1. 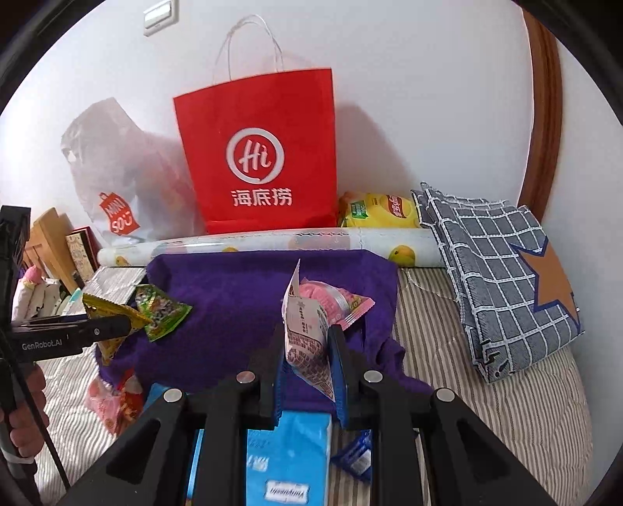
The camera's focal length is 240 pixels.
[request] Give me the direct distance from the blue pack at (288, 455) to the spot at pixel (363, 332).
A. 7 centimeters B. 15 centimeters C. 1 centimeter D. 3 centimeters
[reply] B
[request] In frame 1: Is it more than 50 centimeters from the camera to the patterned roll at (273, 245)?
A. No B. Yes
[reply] A
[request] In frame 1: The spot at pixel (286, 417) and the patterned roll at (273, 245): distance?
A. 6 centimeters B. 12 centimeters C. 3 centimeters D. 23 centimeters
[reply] D
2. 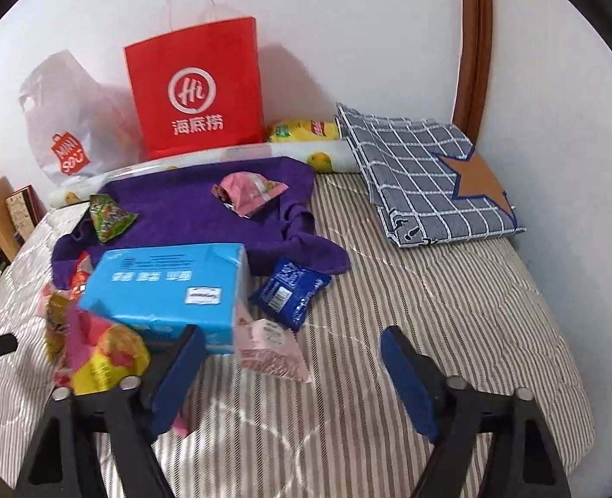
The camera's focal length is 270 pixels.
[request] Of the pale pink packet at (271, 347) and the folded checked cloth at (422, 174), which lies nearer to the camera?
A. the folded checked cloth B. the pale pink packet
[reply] B
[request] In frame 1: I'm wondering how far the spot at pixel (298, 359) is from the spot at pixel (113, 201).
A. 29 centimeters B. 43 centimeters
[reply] B
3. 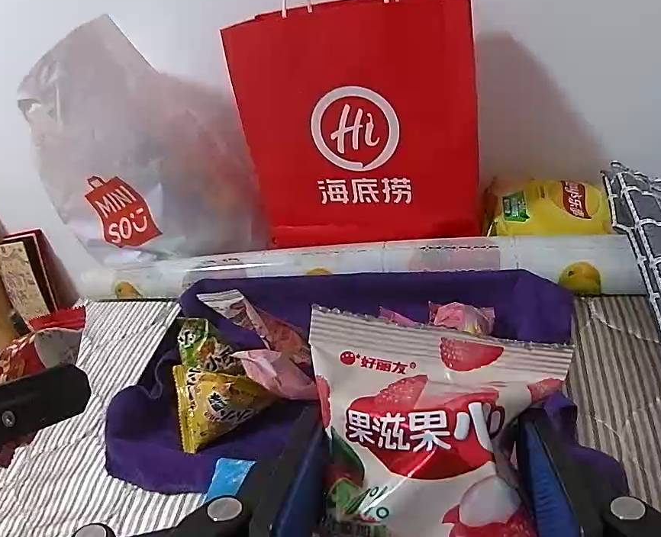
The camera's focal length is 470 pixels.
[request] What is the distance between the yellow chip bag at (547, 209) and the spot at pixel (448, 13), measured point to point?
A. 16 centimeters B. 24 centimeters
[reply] B
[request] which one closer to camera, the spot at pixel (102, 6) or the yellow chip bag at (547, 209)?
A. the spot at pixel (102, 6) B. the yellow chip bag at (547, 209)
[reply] B
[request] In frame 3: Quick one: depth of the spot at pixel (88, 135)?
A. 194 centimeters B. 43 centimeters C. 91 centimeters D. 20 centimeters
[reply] B
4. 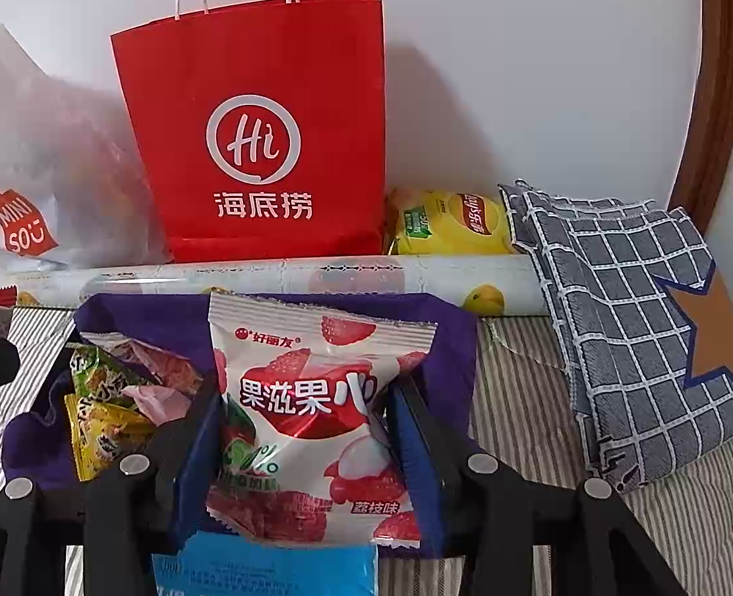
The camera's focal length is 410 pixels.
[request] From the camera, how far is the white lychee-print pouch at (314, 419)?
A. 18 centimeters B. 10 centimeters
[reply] B
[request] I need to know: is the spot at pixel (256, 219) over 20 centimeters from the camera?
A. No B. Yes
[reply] B
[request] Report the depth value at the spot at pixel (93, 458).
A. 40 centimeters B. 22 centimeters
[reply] B
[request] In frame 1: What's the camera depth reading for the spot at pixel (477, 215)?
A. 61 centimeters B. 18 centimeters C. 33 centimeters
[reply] C
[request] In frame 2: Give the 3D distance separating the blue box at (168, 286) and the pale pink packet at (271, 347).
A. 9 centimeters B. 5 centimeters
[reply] A
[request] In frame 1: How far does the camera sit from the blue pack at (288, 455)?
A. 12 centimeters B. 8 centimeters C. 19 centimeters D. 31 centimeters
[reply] A
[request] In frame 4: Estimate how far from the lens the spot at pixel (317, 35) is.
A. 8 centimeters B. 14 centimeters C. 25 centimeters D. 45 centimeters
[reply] C
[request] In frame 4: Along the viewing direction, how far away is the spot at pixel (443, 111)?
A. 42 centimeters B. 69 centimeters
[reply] A
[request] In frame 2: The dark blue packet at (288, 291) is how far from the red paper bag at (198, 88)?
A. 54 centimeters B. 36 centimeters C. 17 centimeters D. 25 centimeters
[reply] B
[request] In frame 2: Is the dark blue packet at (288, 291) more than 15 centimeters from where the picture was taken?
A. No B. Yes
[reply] B
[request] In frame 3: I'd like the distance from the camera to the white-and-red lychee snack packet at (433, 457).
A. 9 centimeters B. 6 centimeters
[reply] A
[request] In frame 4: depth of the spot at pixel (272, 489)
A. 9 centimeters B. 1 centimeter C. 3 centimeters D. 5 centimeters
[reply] A
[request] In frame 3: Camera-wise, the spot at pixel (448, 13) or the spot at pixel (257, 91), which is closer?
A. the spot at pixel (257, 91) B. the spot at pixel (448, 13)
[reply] B
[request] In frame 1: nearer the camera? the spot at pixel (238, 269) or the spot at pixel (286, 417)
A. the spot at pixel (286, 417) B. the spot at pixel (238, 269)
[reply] A
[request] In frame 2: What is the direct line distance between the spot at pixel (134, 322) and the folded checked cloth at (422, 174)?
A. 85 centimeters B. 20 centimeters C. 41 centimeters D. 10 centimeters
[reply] C
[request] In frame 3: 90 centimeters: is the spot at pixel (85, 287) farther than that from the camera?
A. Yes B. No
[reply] B
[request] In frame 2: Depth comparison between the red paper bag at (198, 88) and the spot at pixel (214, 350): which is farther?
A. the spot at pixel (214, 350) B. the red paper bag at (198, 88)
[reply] B
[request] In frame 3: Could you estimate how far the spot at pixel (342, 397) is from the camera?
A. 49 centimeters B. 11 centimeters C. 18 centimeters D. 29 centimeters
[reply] B
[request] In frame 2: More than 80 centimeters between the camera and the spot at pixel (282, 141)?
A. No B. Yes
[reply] A
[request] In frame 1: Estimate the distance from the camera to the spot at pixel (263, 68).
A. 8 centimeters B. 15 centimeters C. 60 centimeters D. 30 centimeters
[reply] D
